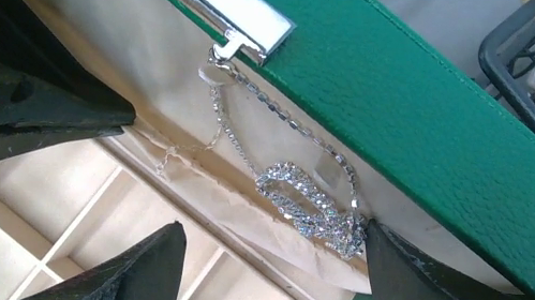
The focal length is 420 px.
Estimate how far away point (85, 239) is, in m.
0.283
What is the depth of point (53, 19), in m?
0.170
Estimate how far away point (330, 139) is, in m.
0.121
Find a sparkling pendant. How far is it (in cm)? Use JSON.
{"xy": [311, 210], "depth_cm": 15.5}
